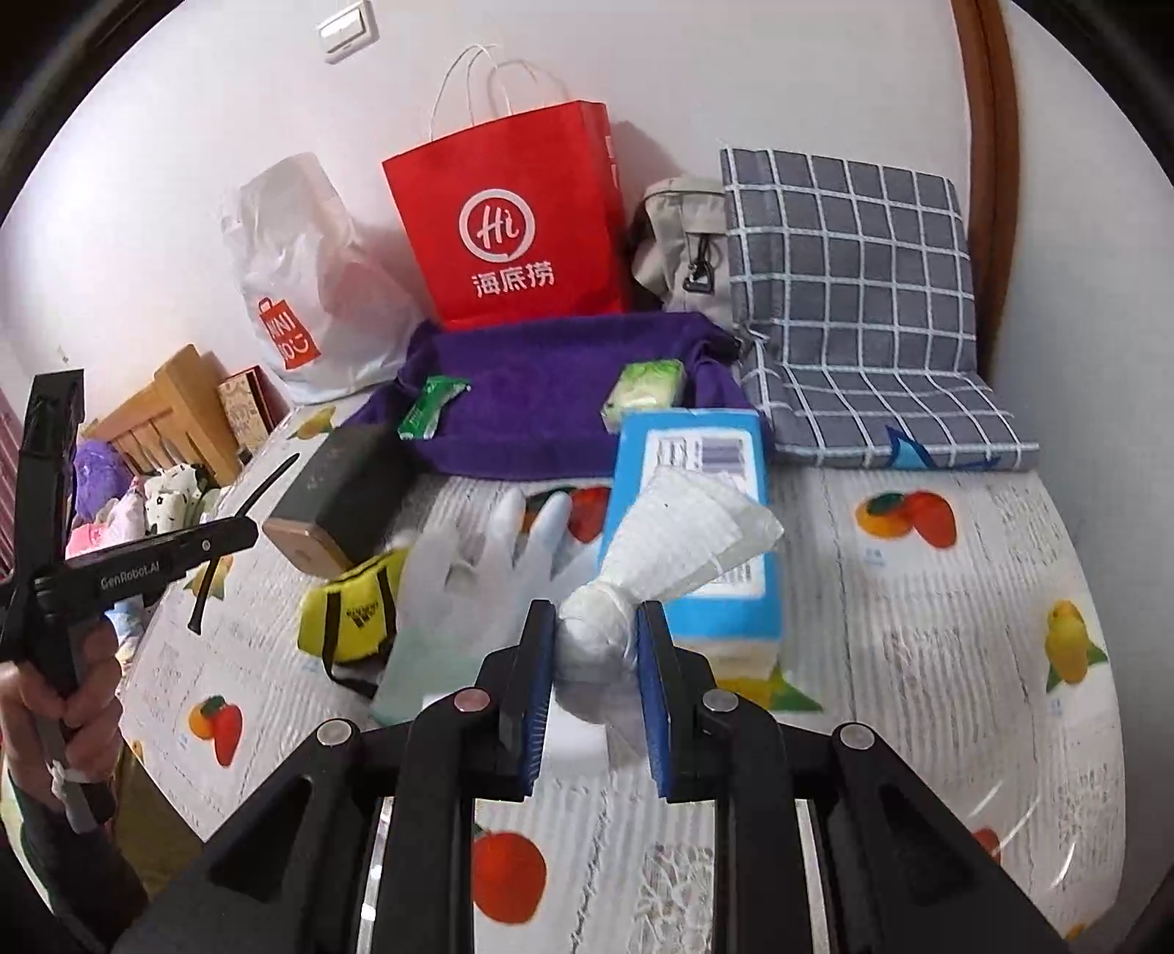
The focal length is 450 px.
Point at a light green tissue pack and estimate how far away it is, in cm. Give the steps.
Position in the image: (650, 385)
Opposite edges: (601, 408), (684, 369)
Size in pixels = √((684 − 601)² + (408 − 369)²) = 92 px
Actual size ≈ 7.6 cm
Distance from the camera = focal length × actual size / size in pixels = 450 × 7.6 / 92 = 37.2 cm
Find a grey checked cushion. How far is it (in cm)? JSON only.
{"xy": [850, 263], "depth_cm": 32.4}
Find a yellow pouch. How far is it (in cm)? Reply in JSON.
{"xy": [352, 610], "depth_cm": 26.9}
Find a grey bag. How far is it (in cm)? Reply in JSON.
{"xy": [682, 263], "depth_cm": 42.7}
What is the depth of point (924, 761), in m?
0.159
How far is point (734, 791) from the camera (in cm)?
5.2
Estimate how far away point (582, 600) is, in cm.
11.3
